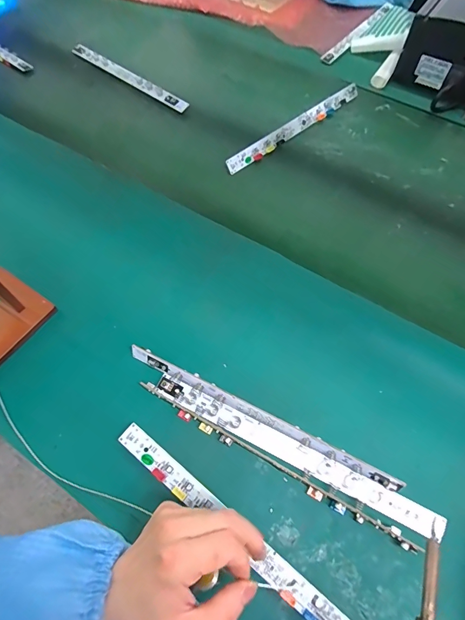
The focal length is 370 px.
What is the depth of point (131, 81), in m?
0.652
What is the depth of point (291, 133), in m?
0.576
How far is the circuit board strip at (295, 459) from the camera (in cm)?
35.4
